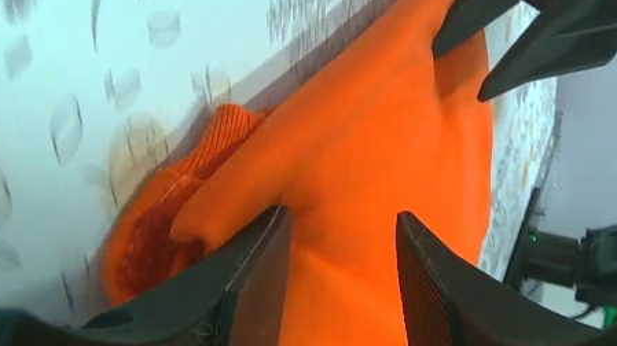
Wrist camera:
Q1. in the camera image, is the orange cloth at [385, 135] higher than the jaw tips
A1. Yes.

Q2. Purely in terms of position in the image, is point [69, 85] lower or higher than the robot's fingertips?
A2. Higher.

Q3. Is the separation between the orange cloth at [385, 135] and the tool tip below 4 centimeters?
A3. No.

